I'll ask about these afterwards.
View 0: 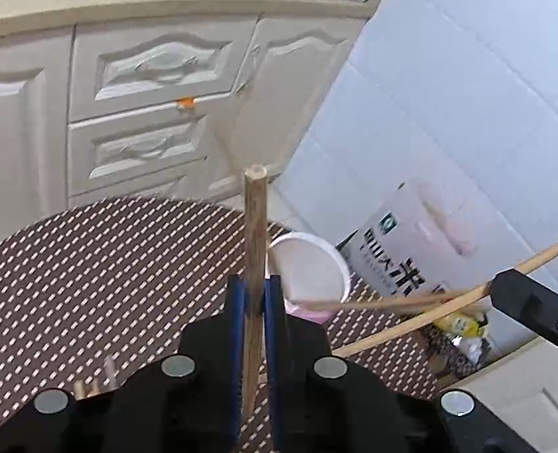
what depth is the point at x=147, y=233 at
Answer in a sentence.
Measured from the camera, the point at x=147, y=233 is 42.1 centimetres away.
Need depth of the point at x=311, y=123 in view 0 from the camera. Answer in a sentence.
The point at x=311, y=123 in view 0 has a depth from the camera of 131.1 centimetres.
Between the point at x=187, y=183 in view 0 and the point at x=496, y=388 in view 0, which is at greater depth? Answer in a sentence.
Of the point at x=187, y=183 in view 0 and the point at x=496, y=388 in view 0, the more distant from the viewpoint is the point at x=187, y=183 in view 0.
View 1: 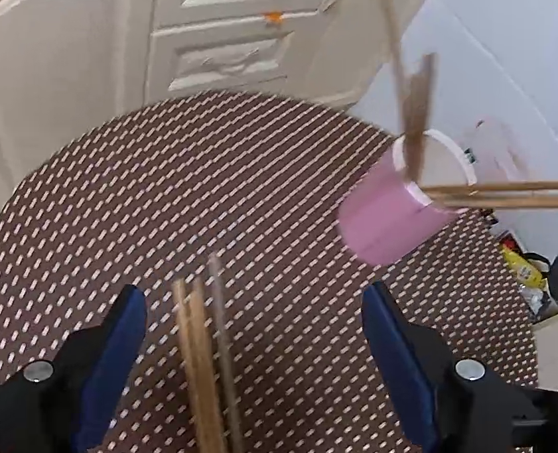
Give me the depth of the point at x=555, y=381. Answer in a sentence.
The camera is separated from the point at x=555, y=381 by 83.9 centimetres.
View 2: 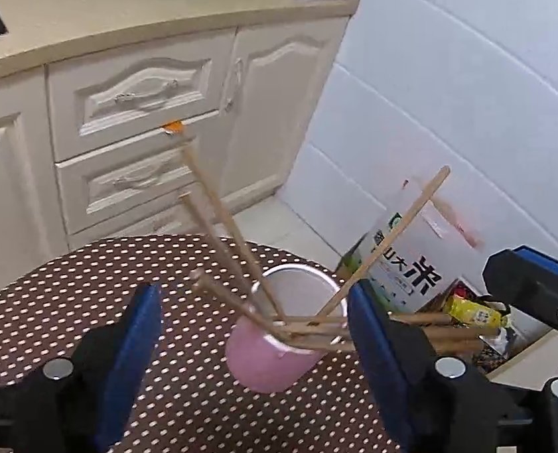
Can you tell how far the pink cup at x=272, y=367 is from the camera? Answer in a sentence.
The distance between the lens and the pink cup at x=272, y=367 is 31.3 centimetres.
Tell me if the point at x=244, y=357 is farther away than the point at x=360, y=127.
No.
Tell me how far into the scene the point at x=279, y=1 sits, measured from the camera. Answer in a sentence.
The distance from the camera to the point at x=279, y=1 is 80.7 centimetres.
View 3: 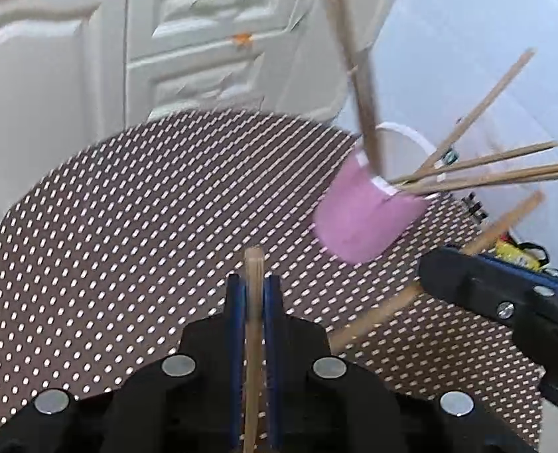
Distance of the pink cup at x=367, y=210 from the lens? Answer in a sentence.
From the viewpoint of this photo, the pink cup at x=367, y=210 is 31.5 centimetres away.
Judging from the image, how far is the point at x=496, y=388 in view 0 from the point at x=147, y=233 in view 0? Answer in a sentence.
A string stretched from the point at x=496, y=388 in view 0 to the point at x=147, y=233 in view 0 would measure 89.3 centimetres.
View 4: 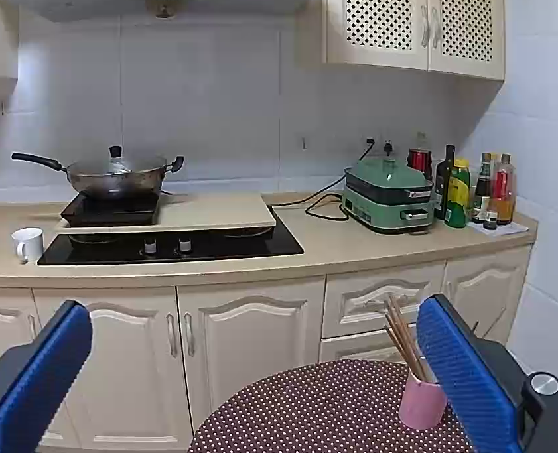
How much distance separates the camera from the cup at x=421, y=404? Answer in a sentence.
The depth at the cup at x=421, y=404 is 59.1 centimetres.
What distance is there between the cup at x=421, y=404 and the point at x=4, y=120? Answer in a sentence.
The 3D distance between the cup at x=421, y=404 and the point at x=4, y=120 comes to 156.6 centimetres.
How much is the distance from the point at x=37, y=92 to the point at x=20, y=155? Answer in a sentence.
A string stretched from the point at x=37, y=92 to the point at x=20, y=155 would measure 32.2 centimetres.
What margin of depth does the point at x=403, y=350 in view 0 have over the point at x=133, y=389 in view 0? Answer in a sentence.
The depth of the point at x=403, y=350 in view 0 exceeds that of the point at x=133, y=389 in view 0 by 38.2 centimetres.
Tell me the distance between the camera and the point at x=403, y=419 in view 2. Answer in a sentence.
Along the camera's viewing axis, the point at x=403, y=419 in view 2 is 7.2 centimetres out.
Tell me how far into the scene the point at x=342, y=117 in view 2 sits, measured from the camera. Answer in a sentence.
From the lens, the point at x=342, y=117 in view 2 is about 117.0 centimetres away.
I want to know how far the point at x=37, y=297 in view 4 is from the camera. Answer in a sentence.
The camera is separated from the point at x=37, y=297 in view 4 by 93.2 centimetres.
